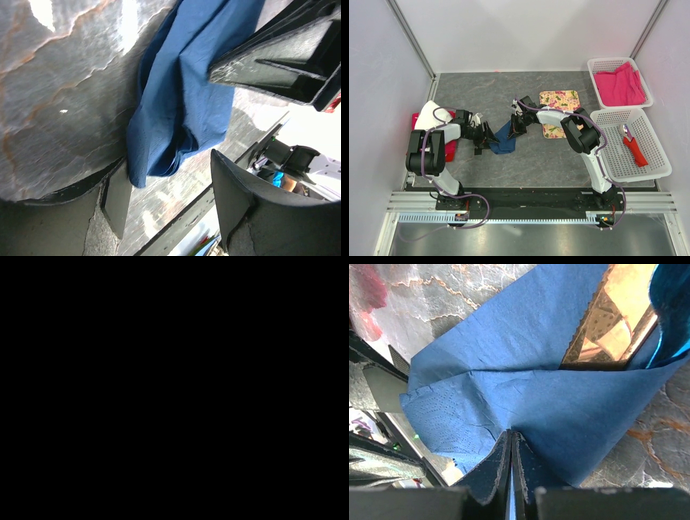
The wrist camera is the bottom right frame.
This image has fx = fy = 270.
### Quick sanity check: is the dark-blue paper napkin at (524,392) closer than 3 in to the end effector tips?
yes

